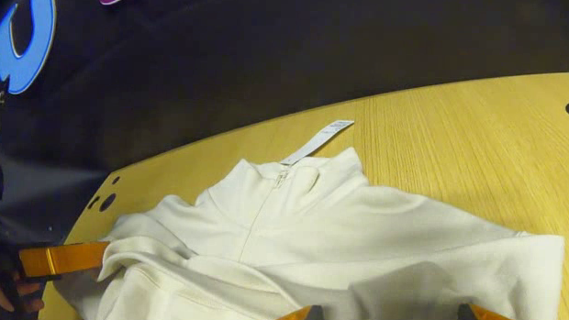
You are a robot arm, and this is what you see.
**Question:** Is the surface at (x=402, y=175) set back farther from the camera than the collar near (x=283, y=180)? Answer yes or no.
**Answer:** no

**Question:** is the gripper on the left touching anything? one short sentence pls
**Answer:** Yes, the orange finger on the left is touching a fold of the white garment.

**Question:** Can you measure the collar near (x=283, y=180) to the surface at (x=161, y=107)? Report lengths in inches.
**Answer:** 11.6

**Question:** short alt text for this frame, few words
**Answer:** White zip-neck top and orange gripper fingers

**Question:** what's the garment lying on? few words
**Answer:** a light wood table

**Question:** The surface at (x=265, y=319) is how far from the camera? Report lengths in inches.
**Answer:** 6.8

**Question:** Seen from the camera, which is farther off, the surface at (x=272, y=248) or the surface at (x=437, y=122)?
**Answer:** surface at (x=437, y=122)

